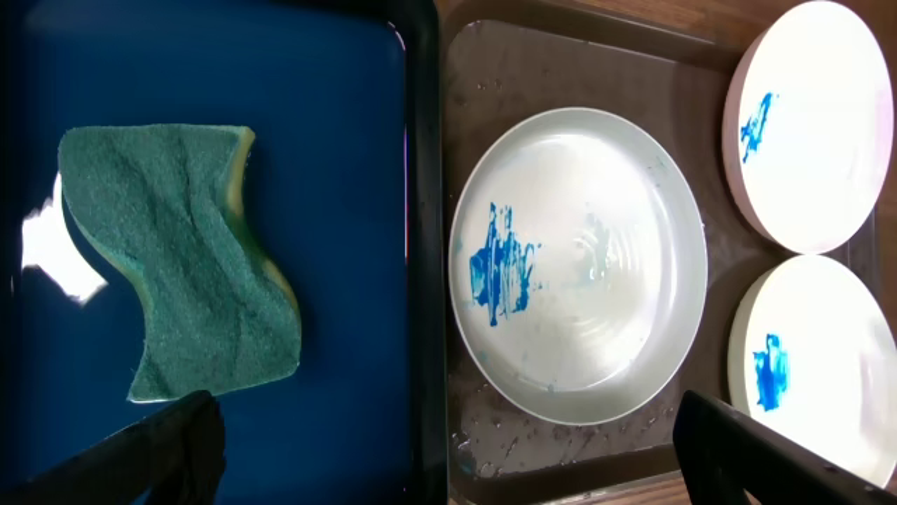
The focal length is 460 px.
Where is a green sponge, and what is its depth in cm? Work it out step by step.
Location: (150, 176)
Opposite edges: (149, 126), (216, 393)
Apparent size = sqrt((216 - 149)^2 + (393 - 126)^2) = 275 px
Physical size ≈ 11.1 cm
Distance from the camera = focal length * physical size / apparent size = 460 * 11.1 / 275 = 18.6 cm
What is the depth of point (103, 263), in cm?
19.6
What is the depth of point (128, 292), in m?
0.199
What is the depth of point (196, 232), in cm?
18.8
